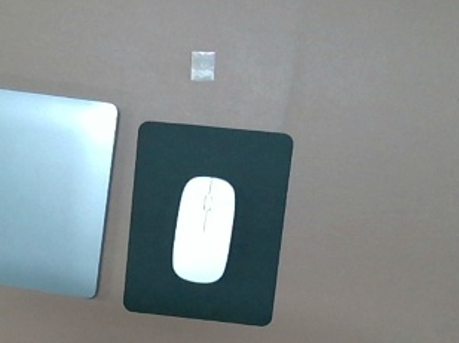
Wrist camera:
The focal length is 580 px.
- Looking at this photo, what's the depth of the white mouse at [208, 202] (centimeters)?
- 60.9 centimeters
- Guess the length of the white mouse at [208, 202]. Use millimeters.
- 115 millimeters
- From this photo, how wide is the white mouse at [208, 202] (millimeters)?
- 57 millimeters
